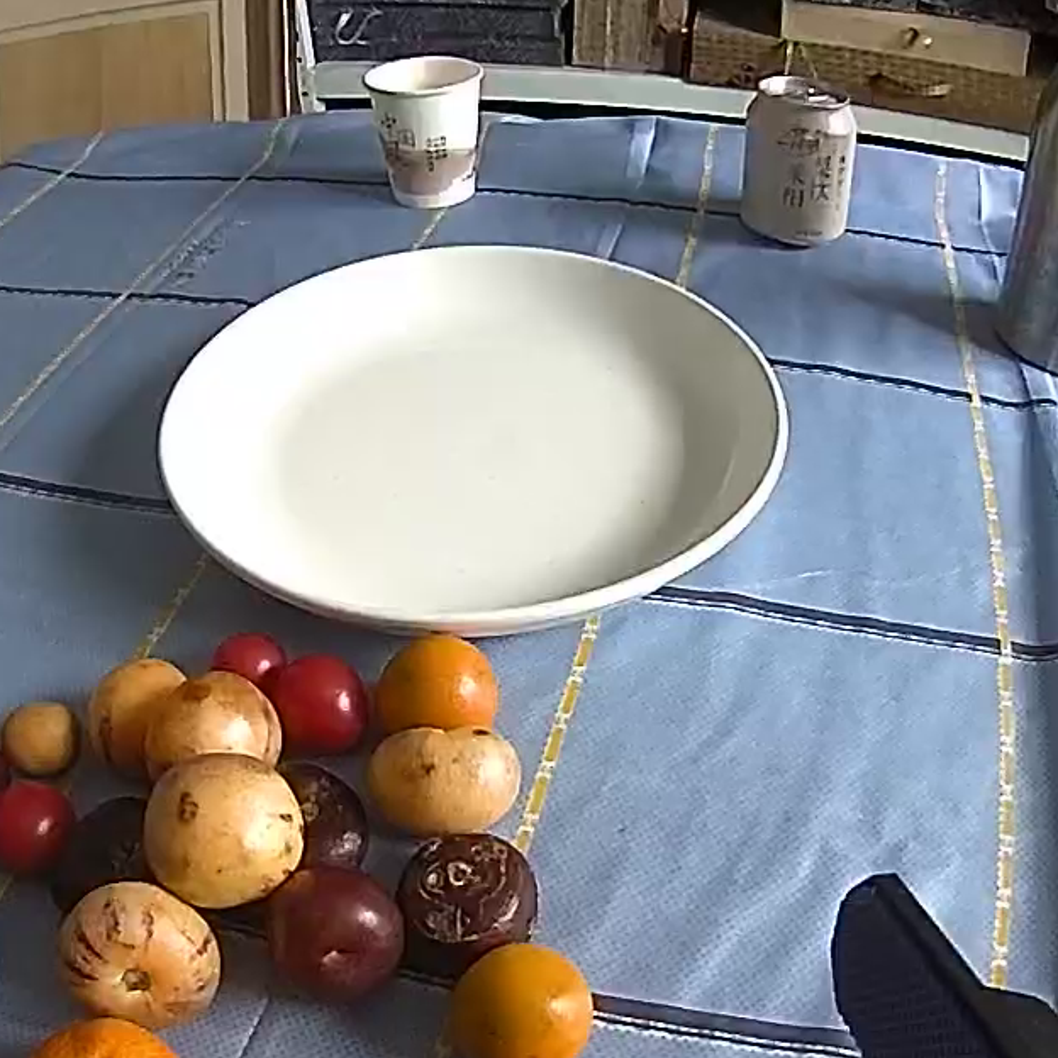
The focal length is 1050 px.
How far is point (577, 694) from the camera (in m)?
0.36
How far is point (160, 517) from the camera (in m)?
0.44
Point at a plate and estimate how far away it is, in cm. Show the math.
Pixel: (239, 521)
Opposite edges: (156, 444), (789, 444)
Apparent size = 789 - 156 = 633 px
True size ≈ 25.2 cm
Distance from the camera = focal length × true size / apparent size = 1050 × 25.2 / 633 = 41.8 cm
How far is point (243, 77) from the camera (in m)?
1.33
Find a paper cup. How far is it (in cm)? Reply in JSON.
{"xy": [426, 133], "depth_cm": 58.5}
